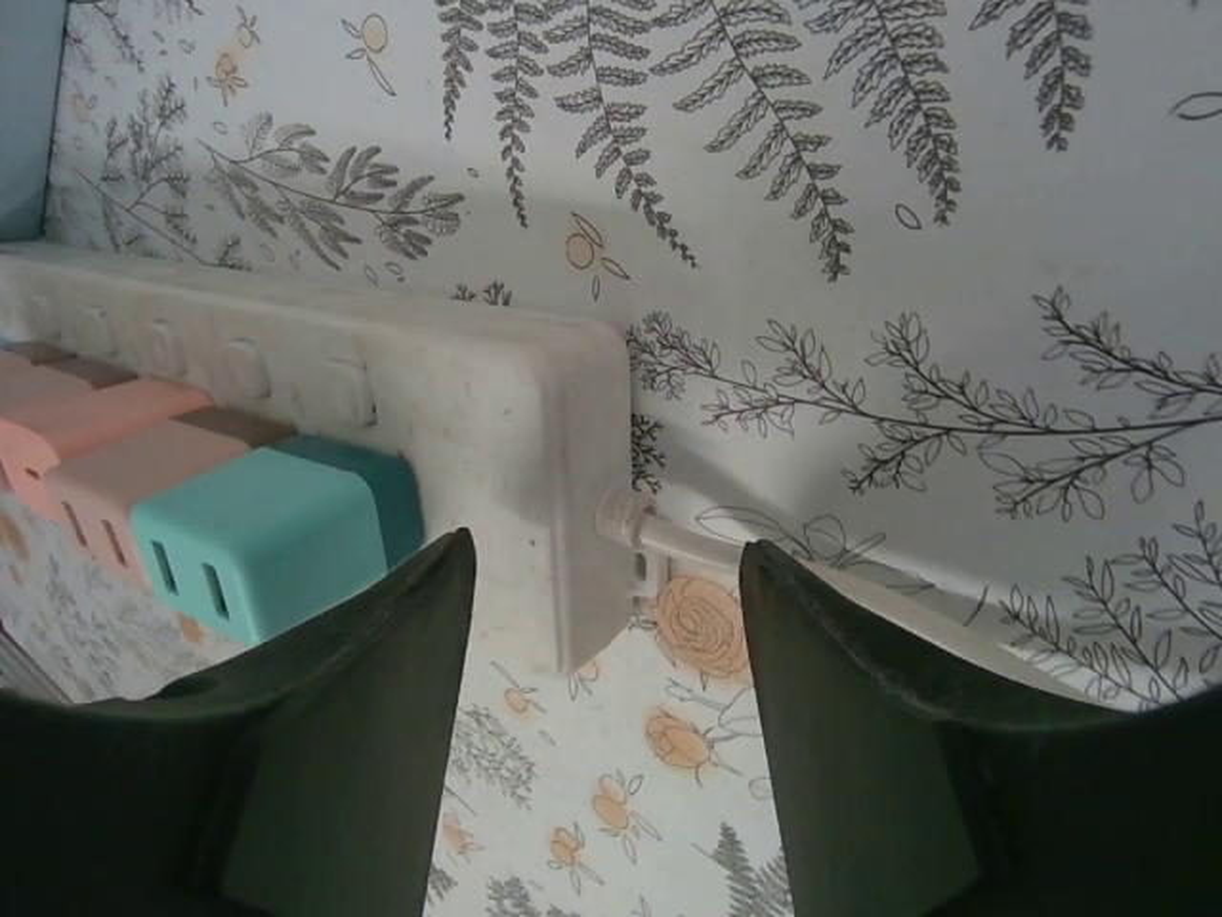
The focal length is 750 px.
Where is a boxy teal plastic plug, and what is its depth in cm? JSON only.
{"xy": [264, 539], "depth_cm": 14.2}
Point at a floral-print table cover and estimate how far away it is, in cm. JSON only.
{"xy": [892, 243], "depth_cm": 12.5}
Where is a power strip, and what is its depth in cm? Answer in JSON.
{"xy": [503, 402], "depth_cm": 14.8}
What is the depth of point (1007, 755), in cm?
4.8
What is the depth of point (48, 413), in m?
0.200
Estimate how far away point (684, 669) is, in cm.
18.6
